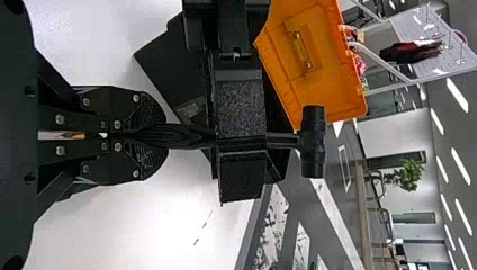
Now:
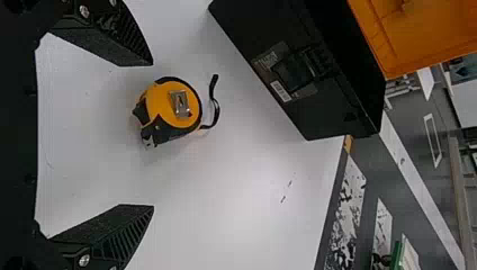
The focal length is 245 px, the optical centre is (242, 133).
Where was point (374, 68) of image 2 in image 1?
[284, 120]
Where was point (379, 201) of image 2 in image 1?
[299, 225]
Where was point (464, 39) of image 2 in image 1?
[347, 107]
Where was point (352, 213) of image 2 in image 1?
[275, 237]
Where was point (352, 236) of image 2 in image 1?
[274, 260]
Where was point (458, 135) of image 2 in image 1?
[363, 164]
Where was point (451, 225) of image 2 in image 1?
[356, 243]
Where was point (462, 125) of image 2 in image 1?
[367, 155]
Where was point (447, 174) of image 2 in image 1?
[354, 197]
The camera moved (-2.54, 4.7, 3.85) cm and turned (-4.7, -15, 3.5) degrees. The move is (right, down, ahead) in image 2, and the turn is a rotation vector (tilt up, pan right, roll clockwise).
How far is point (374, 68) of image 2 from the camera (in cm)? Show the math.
In image 1: (284, 120)
Lens distortion: small
Corrected for the turn = (284, 120) rotated by (4.7, 15, -3.5) degrees = (354, 93)
Parallax in y = 93 − 68 = 25 px
Pixels from centre = 93 − 133 = -40 px
Depth = (focal length × move down − pixels from centre × move ahead) / parallax = (245 × 4.7 − (-40) × 3.85) / 25 = (1151.5 − (-154)) / 25 = 1305.5 / 25 = 52.2 cm
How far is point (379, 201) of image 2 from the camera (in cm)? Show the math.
In image 1: (299, 225)
Lens distortion: small
Corrected for the turn = (299, 225) rotated by (4.7, 15, -3.5) degrees = (376, 205)
Parallax in y = 205 − 201 = 4 px, too small to triangulate
Depth ≈ 266.7 cm
